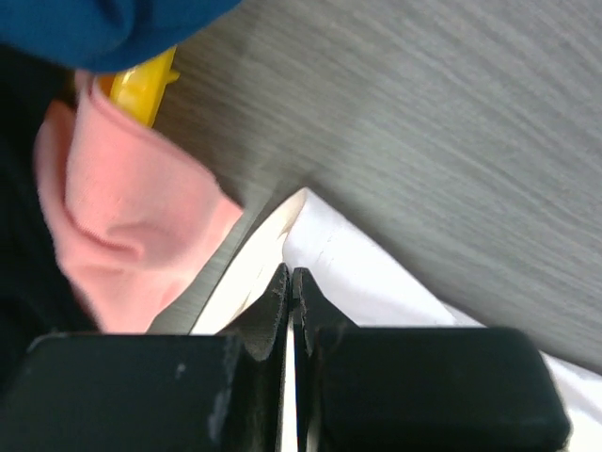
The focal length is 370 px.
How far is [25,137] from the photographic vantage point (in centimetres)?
12.5

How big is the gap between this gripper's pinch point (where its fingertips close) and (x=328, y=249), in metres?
0.052

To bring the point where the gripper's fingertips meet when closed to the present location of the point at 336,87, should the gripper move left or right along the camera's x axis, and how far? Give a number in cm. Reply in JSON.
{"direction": "right", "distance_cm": 1.9}

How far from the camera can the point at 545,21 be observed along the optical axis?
0.168 metres

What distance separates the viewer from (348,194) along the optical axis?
0.196m

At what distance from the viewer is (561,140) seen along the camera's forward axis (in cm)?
19.4

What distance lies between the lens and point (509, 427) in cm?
2.9

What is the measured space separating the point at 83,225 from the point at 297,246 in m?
0.101

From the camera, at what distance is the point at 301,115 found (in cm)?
17.6

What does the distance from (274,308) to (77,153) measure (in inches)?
2.98

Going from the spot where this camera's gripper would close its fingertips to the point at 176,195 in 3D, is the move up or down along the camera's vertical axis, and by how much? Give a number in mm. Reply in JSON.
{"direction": "up", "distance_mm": 30}

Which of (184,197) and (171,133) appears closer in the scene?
(184,197)

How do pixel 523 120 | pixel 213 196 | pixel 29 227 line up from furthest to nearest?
pixel 523 120 → pixel 213 196 → pixel 29 227

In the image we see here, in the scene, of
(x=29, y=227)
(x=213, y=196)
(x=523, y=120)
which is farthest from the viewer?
(x=523, y=120)

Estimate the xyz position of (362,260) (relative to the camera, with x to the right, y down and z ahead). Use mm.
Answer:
(34, 18, 204)

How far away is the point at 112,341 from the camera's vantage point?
0.109 feet

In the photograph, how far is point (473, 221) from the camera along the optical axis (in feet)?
0.690

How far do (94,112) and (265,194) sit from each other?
0.317 feet

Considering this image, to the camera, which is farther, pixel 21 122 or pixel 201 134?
pixel 201 134

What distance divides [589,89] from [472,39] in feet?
0.229

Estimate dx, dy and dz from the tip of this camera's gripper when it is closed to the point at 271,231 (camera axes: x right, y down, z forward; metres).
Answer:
(-0.013, -0.017, 0.044)

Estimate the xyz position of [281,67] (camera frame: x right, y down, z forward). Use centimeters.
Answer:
(-0.9, -7.2, 16.6)

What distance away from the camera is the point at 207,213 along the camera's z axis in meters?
0.154

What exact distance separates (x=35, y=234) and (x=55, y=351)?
0.348ft

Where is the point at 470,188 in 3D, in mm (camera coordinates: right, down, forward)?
(92, -21, 201)

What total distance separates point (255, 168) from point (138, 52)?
9.1cm

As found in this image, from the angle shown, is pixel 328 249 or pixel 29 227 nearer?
pixel 29 227
